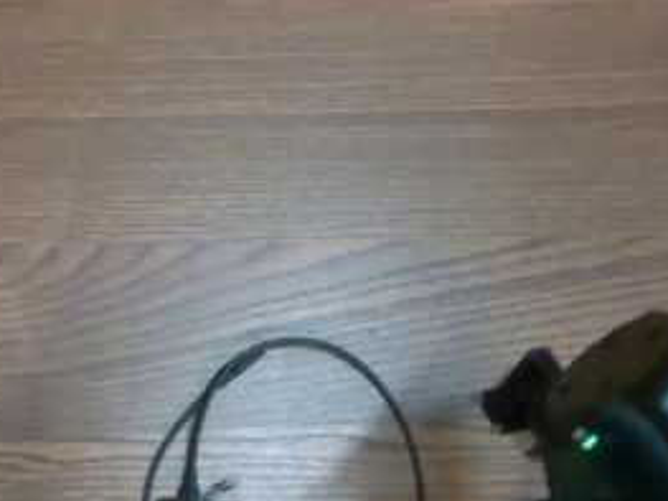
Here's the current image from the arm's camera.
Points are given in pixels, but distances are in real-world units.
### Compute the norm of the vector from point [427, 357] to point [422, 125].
Best guess: 6.4 in.

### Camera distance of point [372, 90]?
Around 23.3 in.

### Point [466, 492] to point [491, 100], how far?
Somewhere around 10.6 in.

